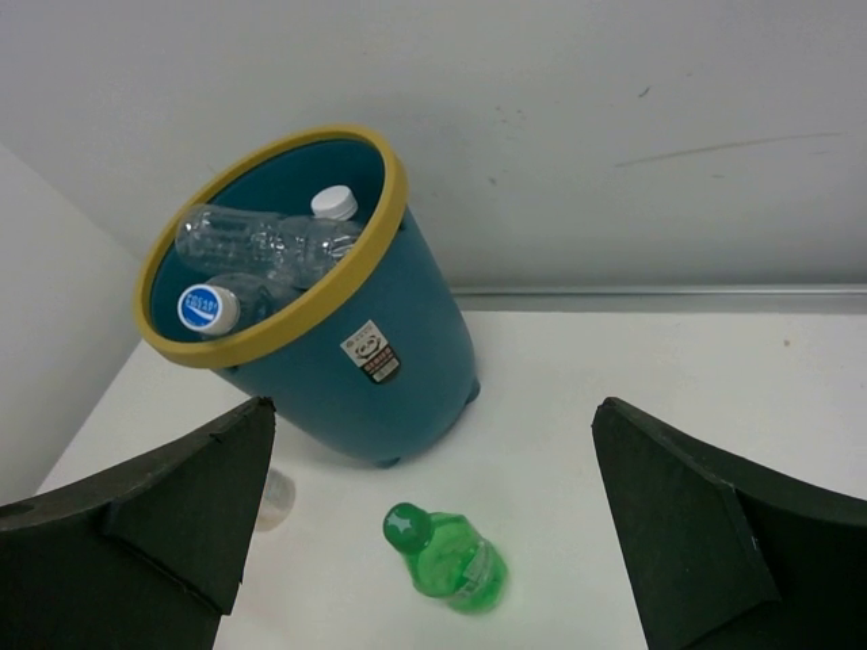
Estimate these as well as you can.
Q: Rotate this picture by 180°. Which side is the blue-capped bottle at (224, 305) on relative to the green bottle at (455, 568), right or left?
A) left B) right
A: B
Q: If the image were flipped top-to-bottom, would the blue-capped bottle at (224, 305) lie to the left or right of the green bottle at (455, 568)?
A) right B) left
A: B
